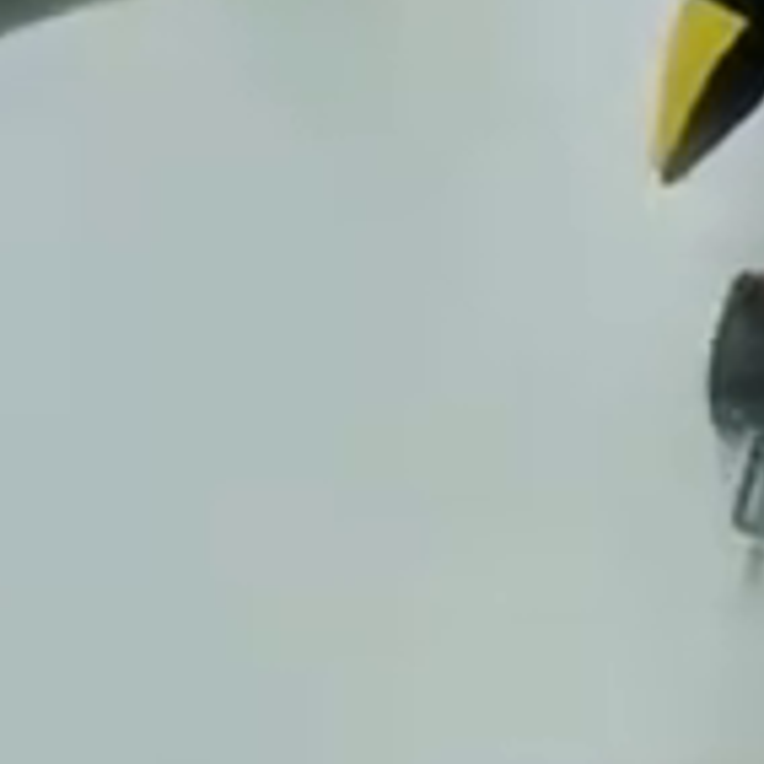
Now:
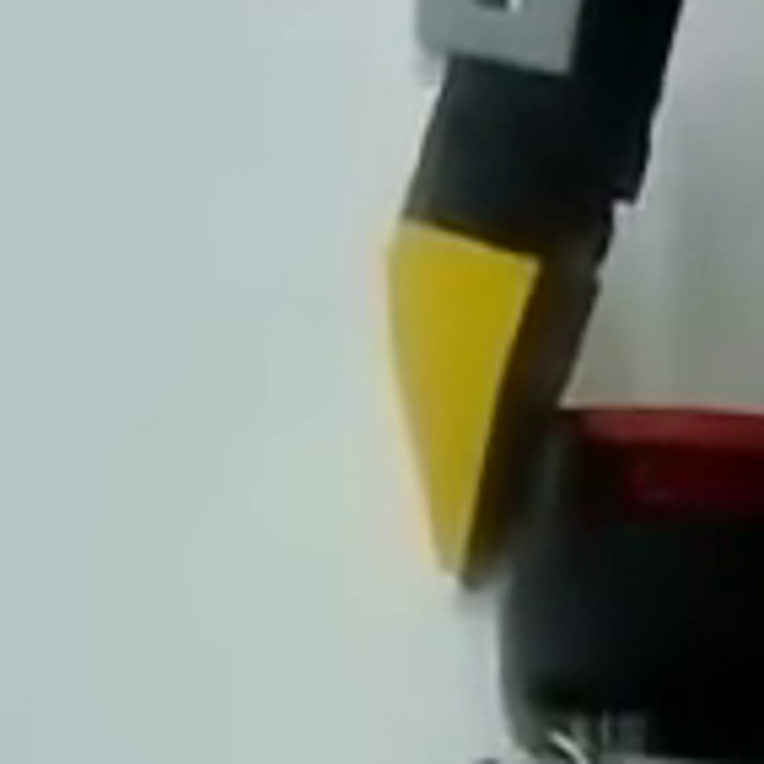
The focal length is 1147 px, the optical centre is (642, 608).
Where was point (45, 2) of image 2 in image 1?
[304, 208]
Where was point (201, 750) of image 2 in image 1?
out of view
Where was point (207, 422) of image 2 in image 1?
[441, 569]
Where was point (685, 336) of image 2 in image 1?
out of view
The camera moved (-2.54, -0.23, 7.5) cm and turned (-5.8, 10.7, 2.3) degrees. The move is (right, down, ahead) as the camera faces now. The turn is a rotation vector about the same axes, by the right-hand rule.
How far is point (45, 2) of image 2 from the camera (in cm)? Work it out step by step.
In image 1: (304, 208)
Lens distortion: too large to triangulate
Depth ≈ 25.5 cm
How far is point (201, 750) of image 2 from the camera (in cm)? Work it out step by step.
In image 1: out of view, so can't triangulate
Depth ≈ 14.7 cm
